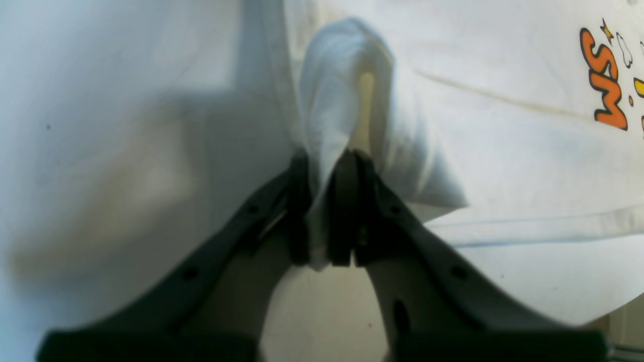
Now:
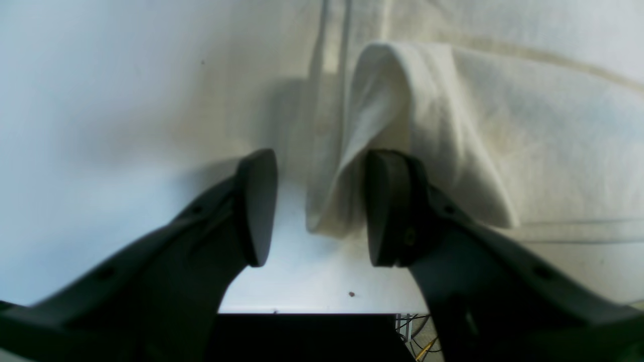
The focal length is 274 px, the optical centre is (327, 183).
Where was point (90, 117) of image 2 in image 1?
out of view
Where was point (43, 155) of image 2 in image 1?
out of view
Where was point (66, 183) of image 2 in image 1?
out of view
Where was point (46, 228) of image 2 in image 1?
out of view
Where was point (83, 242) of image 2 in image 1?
out of view
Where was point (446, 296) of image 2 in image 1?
on the gripper
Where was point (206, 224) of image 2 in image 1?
on the gripper
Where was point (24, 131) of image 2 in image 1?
out of view
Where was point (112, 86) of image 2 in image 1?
out of view
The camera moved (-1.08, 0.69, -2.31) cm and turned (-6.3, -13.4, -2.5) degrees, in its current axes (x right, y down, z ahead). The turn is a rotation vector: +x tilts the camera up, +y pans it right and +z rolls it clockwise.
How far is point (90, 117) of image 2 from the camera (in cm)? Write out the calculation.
Same point in image 1: out of view, so can't triangulate
Estimated depth ≈ 12.1 cm
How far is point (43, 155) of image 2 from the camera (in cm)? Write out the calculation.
Same point in image 1: out of view, so can't triangulate
Estimated depth ≈ 12.1 cm
